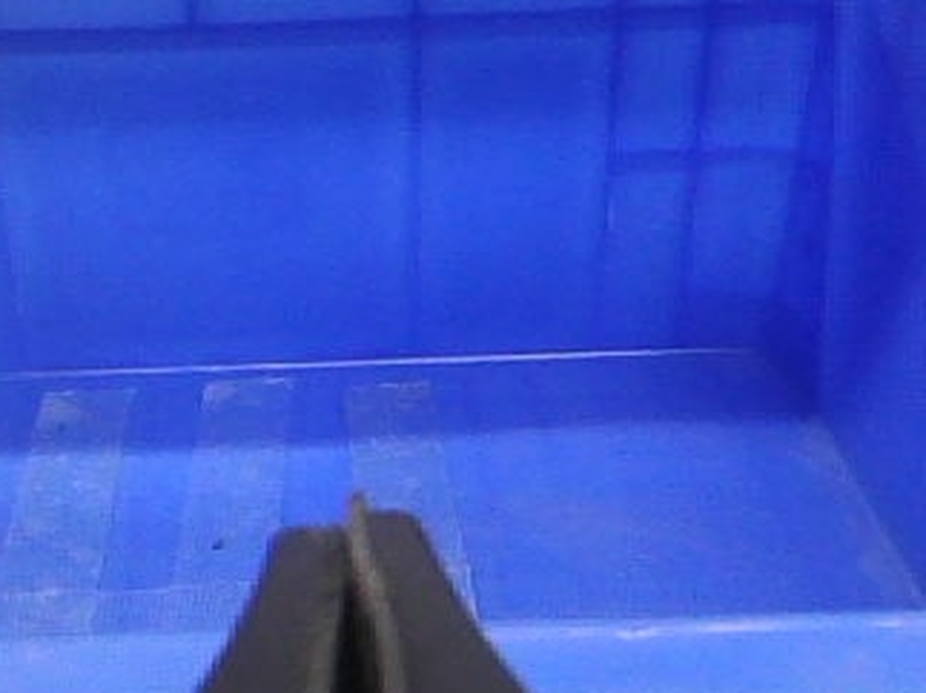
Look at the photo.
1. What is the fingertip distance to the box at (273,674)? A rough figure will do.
About 0.03 m
